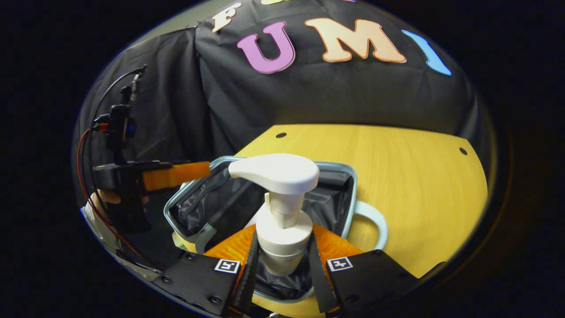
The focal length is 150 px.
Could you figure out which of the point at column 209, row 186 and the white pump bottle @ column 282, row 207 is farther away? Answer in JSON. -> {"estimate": "point at column 209, row 186"}
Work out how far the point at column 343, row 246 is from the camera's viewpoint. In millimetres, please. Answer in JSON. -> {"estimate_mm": 87}
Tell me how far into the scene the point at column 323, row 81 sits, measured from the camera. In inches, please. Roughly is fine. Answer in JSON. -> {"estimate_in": 20}
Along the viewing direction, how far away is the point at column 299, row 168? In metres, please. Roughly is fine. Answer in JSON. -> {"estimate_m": 0.08}
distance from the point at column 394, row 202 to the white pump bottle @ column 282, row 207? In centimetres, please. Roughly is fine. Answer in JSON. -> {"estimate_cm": 31}
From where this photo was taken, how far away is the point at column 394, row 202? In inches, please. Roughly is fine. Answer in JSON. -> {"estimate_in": 9}
